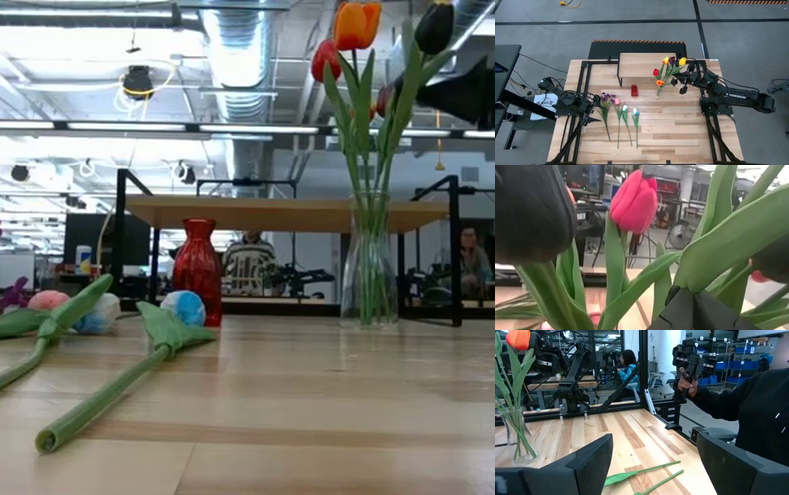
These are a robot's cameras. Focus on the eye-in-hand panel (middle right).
Operator: Teleop here, how wide is the red tulip @ (634, 201) so I can set the jaws?
Robot: 3.5 centimeters
Operator: How far is the red tulip @ (634, 201) from me, looking through this camera?
Robot: 17.8 centimeters
Operator: Estimate the actual length of the red tulip @ (634, 201).
Robot: 4.9 centimeters
